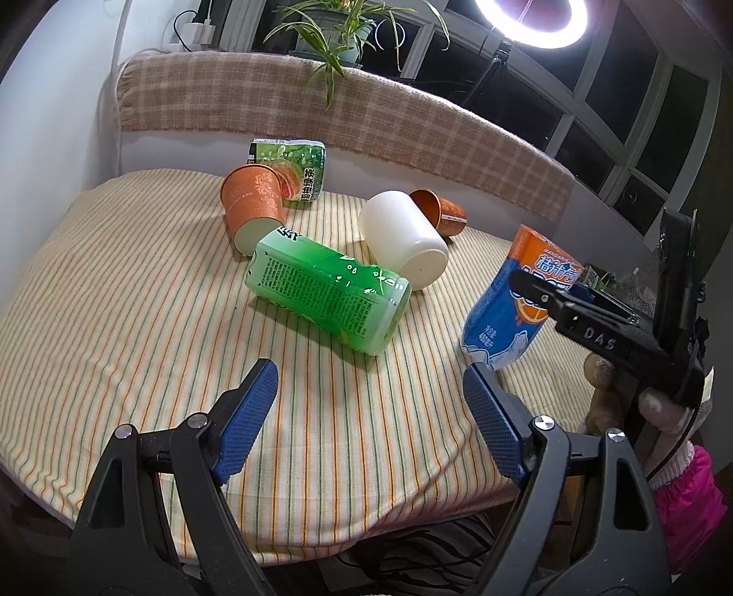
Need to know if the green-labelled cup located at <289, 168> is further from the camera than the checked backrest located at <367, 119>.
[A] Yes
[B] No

[B]

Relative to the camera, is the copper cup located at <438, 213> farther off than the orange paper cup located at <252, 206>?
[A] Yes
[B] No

[A]

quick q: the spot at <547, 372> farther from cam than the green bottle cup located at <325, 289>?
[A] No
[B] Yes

[B]

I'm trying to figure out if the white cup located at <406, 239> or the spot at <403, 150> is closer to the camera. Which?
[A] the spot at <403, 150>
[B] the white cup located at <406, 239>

[B]

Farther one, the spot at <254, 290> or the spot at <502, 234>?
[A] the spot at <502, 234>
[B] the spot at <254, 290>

[A]

